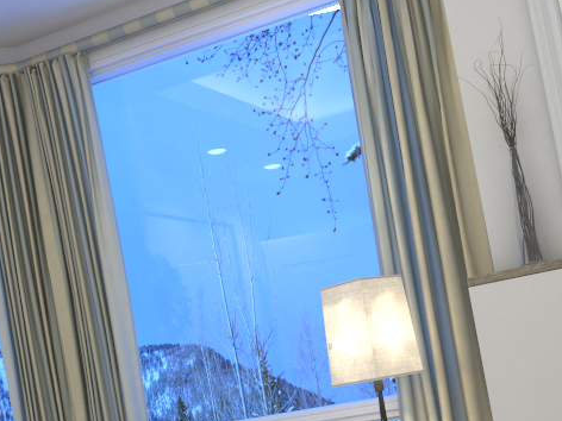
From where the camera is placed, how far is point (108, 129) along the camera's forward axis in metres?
4.33

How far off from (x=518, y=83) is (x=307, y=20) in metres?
1.08

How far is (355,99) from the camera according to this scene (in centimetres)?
374

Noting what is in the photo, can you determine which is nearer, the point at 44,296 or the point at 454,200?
the point at 454,200

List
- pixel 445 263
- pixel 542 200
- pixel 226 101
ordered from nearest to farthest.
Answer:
pixel 542 200
pixel 445 263
pixel 226 101

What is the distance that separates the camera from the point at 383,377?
3.18m

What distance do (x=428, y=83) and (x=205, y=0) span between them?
93 cm

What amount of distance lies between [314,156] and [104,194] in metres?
0.87

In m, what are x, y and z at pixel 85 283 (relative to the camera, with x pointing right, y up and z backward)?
(-0.78, -0.29, -4.18)

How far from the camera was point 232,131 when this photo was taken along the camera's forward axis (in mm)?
4079

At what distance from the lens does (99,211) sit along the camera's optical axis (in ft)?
13.7

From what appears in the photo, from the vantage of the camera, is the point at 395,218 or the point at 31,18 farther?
the point at 31,18

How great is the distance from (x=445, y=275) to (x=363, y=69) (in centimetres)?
78

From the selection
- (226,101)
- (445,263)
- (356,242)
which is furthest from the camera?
(226,101)

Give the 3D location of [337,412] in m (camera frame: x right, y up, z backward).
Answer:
(0.20, -0.72, -3.72)

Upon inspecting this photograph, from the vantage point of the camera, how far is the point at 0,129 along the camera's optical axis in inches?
170

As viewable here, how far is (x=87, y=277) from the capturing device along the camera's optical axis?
4.19 meters

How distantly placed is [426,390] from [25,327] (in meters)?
1.68

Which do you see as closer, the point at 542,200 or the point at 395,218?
the point at 542,200

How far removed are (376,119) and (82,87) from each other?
1.26m

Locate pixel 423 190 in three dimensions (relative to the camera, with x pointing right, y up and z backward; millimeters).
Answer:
(483, 65, -3606)

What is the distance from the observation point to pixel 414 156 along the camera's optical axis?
3.62 meters

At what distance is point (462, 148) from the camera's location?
354 cm
